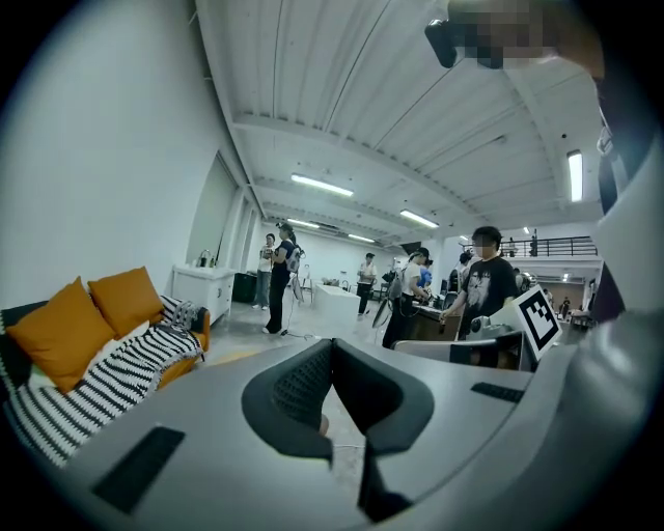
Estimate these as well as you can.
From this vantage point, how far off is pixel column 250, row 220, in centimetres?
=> About 478.6 centimetres
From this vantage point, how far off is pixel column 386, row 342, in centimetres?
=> About 209.3 centimetres
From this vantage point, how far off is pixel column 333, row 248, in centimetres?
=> About 490.3 centimetres
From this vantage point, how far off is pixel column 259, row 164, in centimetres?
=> About 291.8 centimetres
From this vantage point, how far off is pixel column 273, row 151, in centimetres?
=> About 249.3 centimetres
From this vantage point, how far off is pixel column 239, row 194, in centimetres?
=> About 342.4 centimetres
